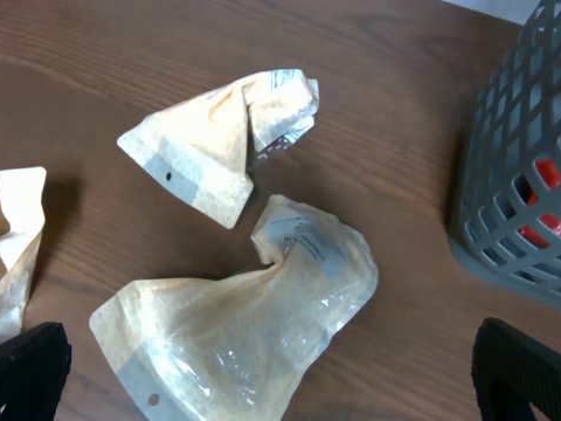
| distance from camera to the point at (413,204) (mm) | 385 |
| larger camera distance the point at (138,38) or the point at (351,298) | point at (138,38) |
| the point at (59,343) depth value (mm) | 90 |
